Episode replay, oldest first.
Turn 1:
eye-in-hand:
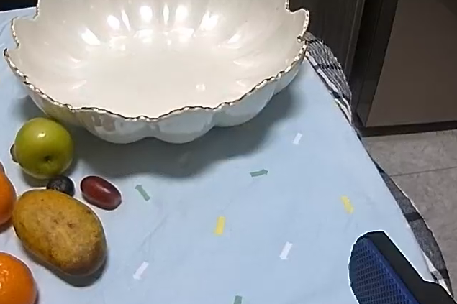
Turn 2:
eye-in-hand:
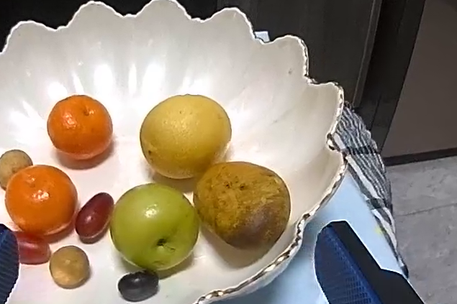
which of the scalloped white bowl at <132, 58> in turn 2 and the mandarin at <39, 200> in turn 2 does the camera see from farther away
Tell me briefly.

Probably the scalloped white bowl.

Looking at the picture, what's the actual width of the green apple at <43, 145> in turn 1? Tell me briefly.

The green apple at <43, 145> in turn 1: about 5 centimetres.

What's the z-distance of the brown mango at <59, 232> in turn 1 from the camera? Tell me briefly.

Around 27 centimetres.

